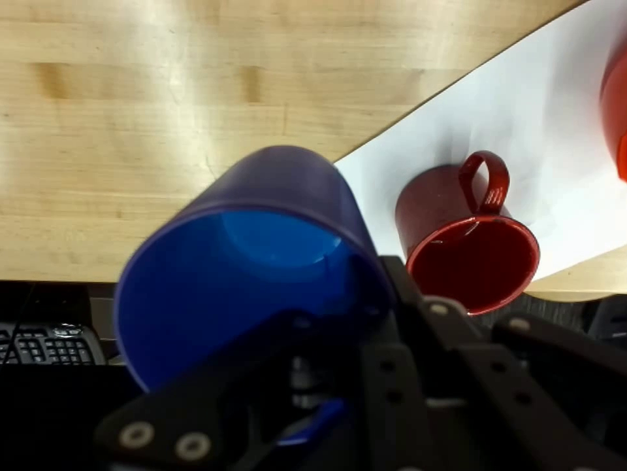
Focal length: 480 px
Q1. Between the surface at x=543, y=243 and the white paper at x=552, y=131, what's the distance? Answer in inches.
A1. I'd say 4.0in.

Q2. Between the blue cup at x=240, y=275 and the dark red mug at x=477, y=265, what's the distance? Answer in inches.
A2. I'd say 9.4in.

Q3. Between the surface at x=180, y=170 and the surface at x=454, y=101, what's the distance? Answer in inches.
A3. I'd say 8.3in.

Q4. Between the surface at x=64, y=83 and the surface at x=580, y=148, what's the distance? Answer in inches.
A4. I'd say 15.0in.

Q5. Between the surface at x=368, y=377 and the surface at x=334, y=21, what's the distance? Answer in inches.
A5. I'd say 11.0in.

